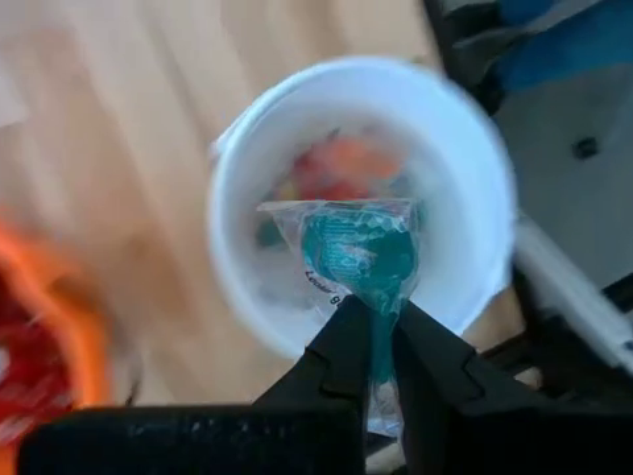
The range from the camera to point (x=243, y=155) is 19.7 centimeters.
From the lens, point (x=118, y=100) is about 28.1 centimeters away.
Relative to the camera, point (x=1, y=238) sits at a depth of 15.4 centimeters.
From where the picture was taken, point (x=52, y=52) is about 27.2 centimeters away.
